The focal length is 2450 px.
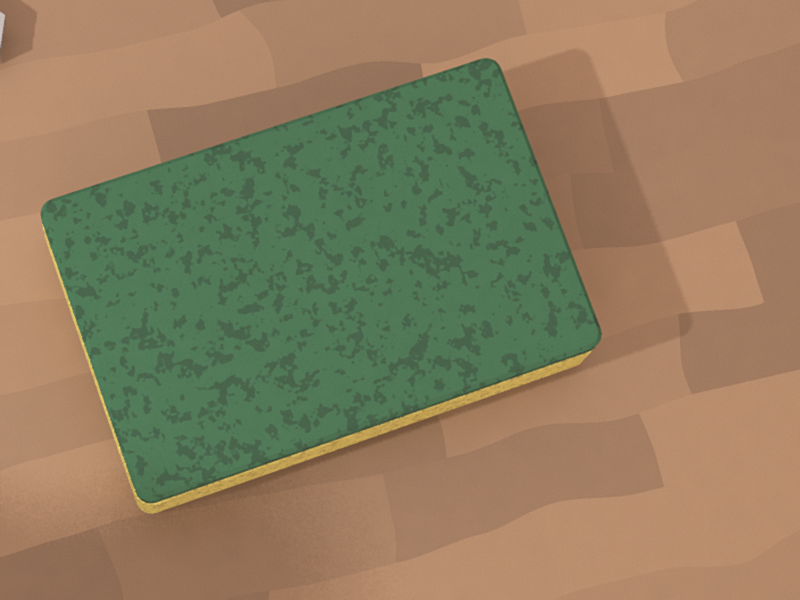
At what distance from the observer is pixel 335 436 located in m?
0.540

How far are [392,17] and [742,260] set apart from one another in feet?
0.335

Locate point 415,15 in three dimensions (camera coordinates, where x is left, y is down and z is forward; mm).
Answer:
(-4, -68, 588)

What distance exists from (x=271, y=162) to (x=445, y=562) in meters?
0.100

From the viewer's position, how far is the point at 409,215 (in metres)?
0.551

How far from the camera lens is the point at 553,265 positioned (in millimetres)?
552

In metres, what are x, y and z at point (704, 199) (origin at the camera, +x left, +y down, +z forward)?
(-0.073, -0.024, 0.585)

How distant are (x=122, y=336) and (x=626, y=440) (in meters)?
0.121

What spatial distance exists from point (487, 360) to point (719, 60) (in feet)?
0.338

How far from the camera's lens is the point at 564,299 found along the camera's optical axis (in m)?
0.551

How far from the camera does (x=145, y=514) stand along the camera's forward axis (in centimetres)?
55.8

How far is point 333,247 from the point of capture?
54.8cm

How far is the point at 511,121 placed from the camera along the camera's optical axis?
558 mm

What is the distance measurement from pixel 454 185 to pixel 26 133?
0.103 metres

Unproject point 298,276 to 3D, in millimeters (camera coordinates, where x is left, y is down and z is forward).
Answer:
(23, -5, 546)

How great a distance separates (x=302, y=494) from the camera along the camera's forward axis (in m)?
0.562

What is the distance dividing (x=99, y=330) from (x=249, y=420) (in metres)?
0.039

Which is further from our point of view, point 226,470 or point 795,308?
point 795,308

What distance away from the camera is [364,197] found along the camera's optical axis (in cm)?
55.1
